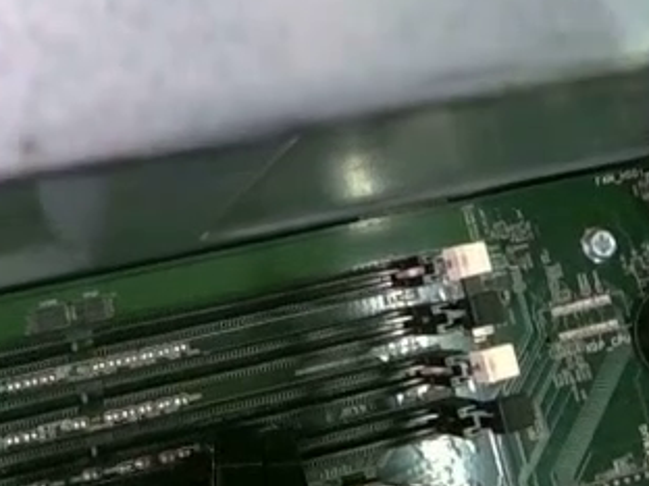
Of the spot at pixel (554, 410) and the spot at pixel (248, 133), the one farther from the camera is the spot at pixel (554, 410).
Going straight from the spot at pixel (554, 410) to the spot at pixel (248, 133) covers eighteen centimetres.
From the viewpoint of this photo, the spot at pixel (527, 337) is nineteen centimetres away.
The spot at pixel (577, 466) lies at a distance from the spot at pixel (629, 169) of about seven centimetres.
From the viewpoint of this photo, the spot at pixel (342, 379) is eighteen centimetres away.
